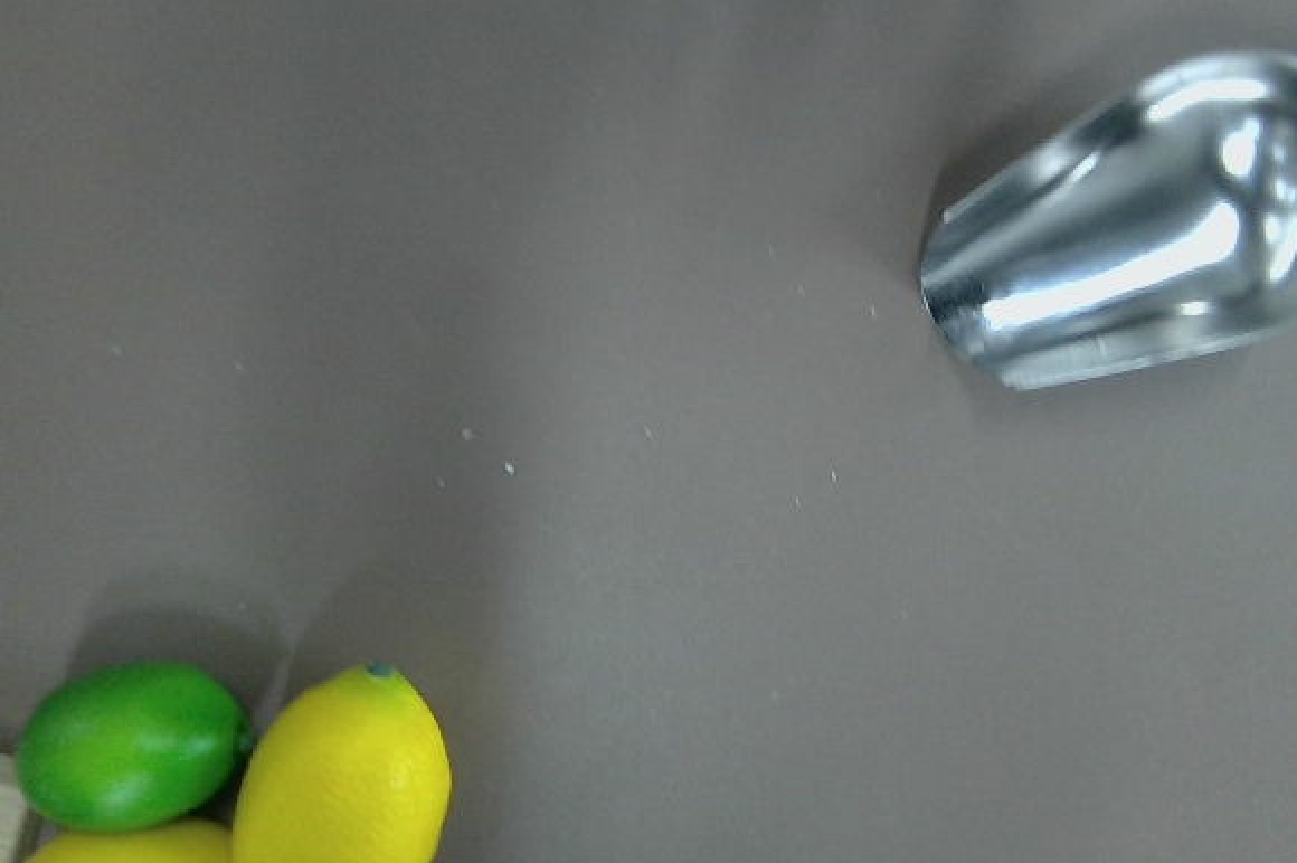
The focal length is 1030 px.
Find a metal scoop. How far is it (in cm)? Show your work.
Location: (1163, 226)
Endpoints: (1098, 110), (1218, 350)
Size in the image = √((1218 − 1098)² + (350 − 110)²) = 268 px
Real size ≈ 9.3 cm
Distance = focal length × real size / size in the image = 1030 × 9.3 / 268 = 35.7 cm
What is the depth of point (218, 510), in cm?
36.5
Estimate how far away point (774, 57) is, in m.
0.36
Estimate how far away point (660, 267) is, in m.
0.37
